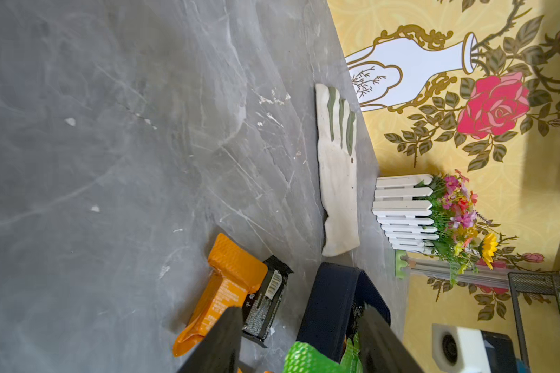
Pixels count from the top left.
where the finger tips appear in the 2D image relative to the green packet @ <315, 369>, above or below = Above
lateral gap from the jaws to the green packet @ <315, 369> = Right: 13 mm
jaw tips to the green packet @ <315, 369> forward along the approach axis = 25 mm
